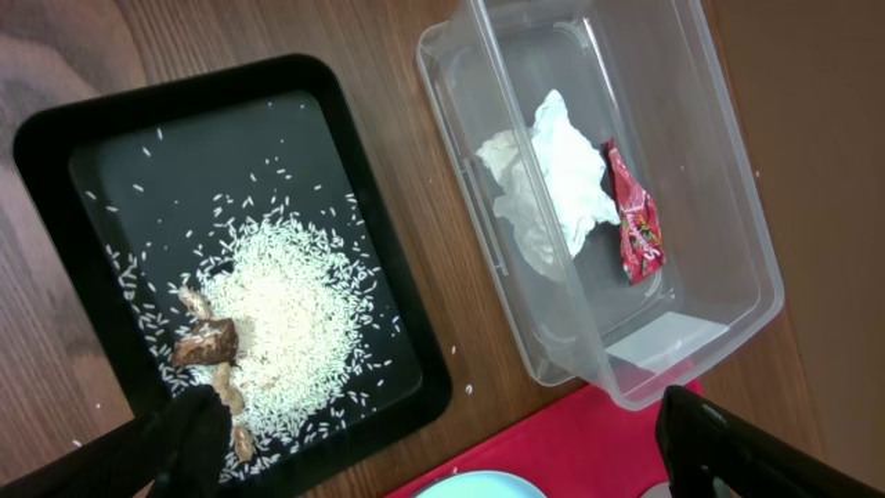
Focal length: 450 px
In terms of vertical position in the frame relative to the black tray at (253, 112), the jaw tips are further down.
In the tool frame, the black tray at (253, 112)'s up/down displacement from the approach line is 0.8 in up.
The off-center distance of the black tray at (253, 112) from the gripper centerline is 5.4 in left.
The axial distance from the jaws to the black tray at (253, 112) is 10.4 in.
